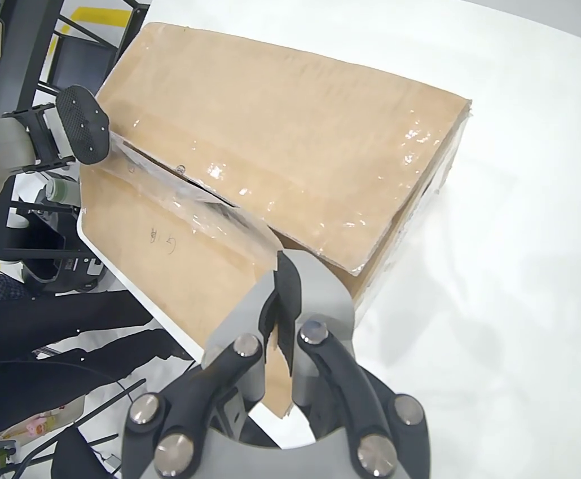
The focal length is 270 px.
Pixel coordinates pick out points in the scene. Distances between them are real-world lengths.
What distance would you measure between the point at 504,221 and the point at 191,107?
0.31 meters

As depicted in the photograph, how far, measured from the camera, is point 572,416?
0.754ft

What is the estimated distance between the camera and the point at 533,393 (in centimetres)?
24.7

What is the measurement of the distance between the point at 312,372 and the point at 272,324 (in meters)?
0.03

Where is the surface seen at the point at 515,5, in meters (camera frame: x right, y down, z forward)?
(0.721, -0.755, 0.814)

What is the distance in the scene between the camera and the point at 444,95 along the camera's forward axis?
156 millimetres

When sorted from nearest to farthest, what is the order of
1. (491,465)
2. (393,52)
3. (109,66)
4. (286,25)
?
(491,465)
(393,52)
(286,25)
(109,66)

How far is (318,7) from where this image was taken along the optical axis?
0.37 metres

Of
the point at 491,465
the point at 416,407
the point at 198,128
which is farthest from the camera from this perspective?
the point at 491,465

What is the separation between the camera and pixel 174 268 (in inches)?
9.14

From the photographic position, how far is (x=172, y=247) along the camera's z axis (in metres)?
0.23

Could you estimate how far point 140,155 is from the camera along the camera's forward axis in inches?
9.07

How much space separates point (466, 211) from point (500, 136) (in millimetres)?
83

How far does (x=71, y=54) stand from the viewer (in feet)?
5.33

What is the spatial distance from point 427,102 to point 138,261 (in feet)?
0.88

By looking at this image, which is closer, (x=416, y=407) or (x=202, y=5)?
(x=416, y=407)

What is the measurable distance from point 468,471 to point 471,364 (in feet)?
0.40

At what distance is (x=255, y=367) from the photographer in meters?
0.07

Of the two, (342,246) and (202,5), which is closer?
(342,246)

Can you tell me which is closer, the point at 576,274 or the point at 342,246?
the point at 342,246

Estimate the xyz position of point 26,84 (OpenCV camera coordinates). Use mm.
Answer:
(-544, -320, 525)

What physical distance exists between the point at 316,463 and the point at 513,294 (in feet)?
0.99

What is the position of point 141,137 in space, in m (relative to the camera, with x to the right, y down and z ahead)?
(-0.129, -0.087, 0.233)
